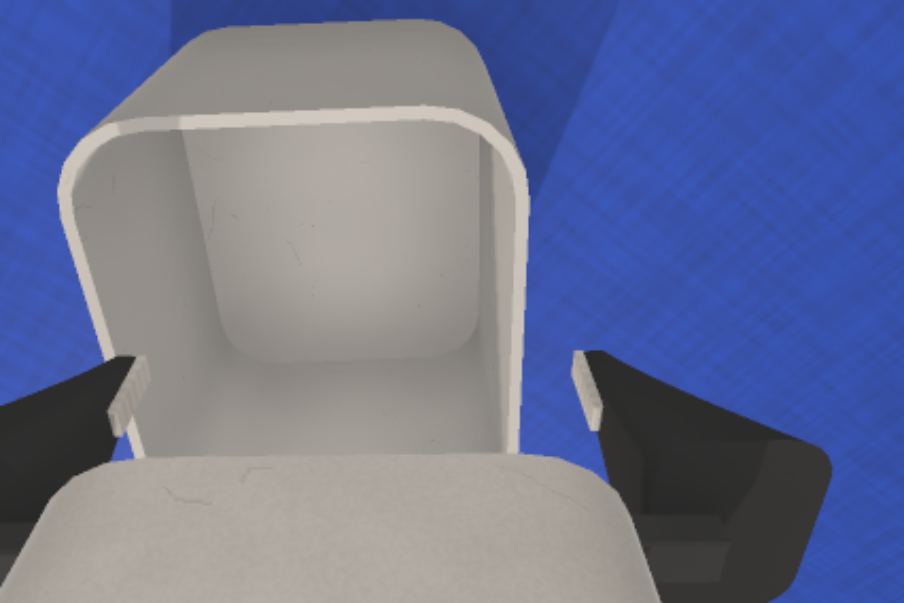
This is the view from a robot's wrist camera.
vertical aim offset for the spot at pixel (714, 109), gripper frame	up: 2.7 cm
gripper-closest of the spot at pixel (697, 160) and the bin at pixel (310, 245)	the bin
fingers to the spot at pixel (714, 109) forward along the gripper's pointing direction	9.2 cm
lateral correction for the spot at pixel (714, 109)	right: 10.4 cm
